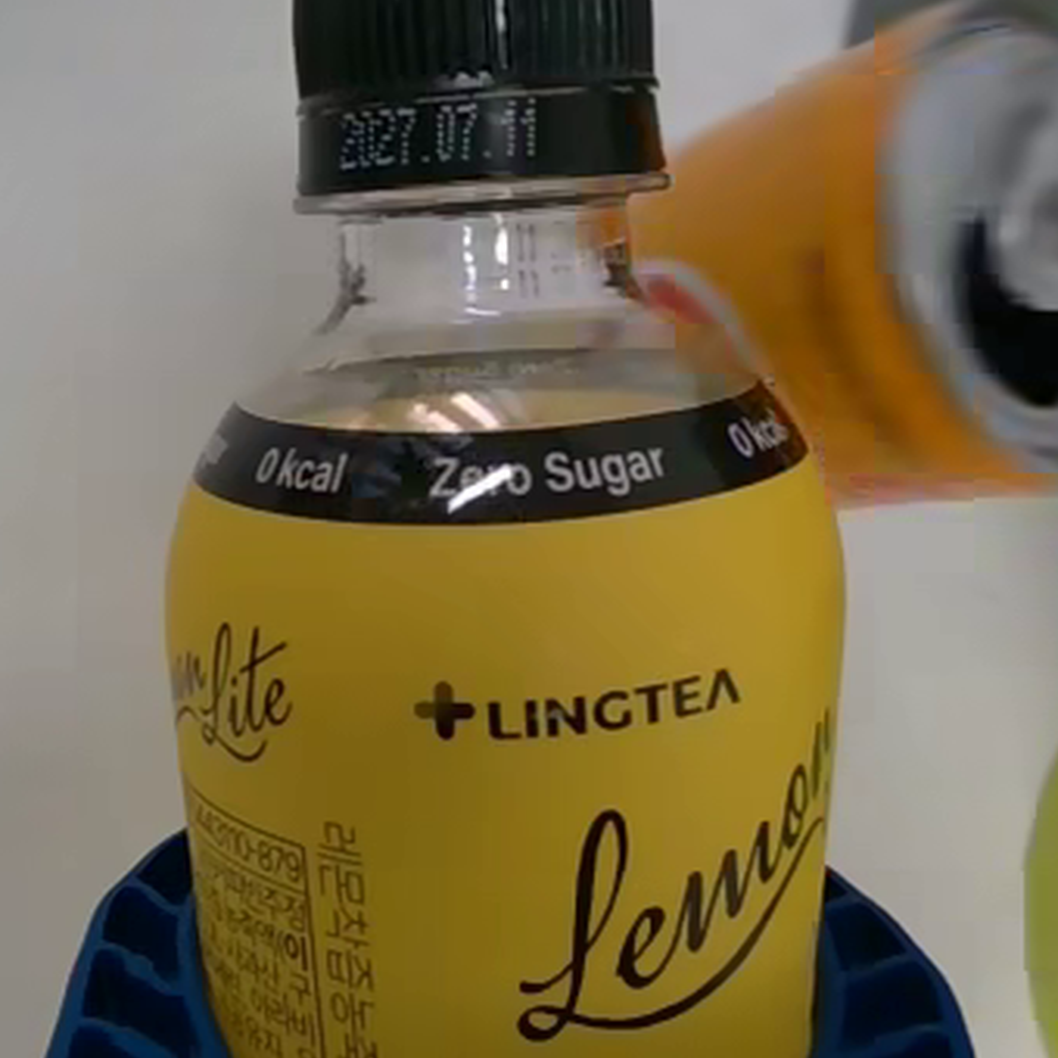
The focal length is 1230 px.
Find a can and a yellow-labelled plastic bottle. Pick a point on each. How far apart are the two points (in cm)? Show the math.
Can: pixel (879, 303), depth ≈ 11.6 cm
Yellow-labelled plastic bottle: pixel (502, 851), depth ≈ 12.8 cm
Gap in the image plane ≈ 6.6 cm
Depth gap = 12.8 - 11.6 = 1.2 cm
Distance = √(gap in the image plane² + depth gap²) = √(6.6² + 1.2²) = 6.7 cm
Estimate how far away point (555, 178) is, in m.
0.135
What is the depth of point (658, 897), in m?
0.131
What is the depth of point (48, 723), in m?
0.203
